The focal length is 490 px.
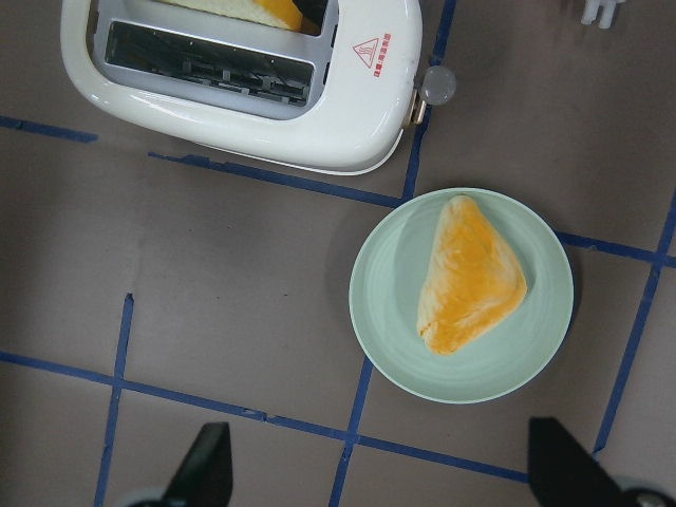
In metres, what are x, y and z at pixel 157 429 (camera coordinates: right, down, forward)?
(-0.192, 0.185, 0.502)

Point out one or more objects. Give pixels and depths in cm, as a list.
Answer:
- lever knob (437, 86): 30.8 cm

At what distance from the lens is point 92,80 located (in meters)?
0.294

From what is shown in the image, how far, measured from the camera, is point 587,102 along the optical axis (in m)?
0.429

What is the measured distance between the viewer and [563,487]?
123 mm

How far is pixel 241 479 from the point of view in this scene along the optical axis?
0.503 meters

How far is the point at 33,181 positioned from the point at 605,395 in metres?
0.590

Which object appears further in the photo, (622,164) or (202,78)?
(622,164)

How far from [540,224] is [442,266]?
9.6 centimetres

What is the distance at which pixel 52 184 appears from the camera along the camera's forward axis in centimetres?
47.5

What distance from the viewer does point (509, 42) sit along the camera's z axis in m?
0.427

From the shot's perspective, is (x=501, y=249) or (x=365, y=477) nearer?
(x=501, y=249)

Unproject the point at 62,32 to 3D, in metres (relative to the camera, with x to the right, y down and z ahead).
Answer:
(-0.171, -0.132, 0.294)

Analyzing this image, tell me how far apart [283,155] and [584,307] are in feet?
1.047

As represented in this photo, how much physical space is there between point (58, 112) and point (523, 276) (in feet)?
1.504

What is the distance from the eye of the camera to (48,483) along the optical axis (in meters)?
0.521

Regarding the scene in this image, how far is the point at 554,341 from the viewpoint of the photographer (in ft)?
1.447

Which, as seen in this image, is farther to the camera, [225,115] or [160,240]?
[160,240]
